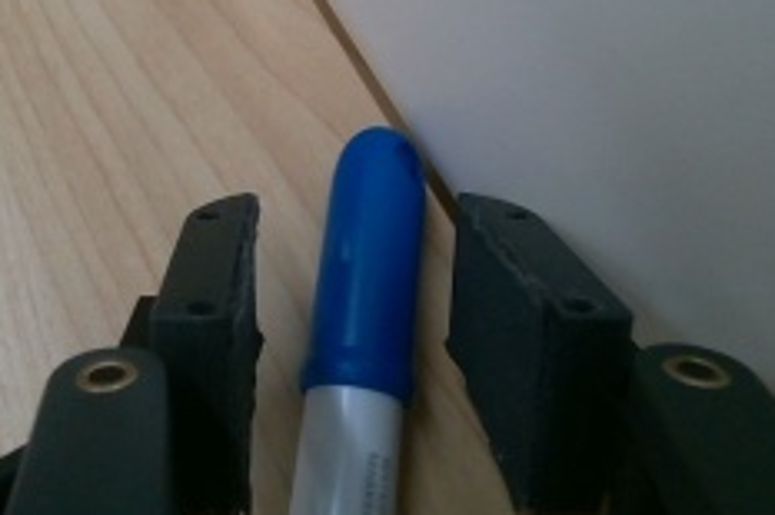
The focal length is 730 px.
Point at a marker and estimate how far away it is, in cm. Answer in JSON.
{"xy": [357, 377], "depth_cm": 10.9}
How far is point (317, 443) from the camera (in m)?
0.11
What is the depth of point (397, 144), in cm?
11.8
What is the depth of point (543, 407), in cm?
7.2
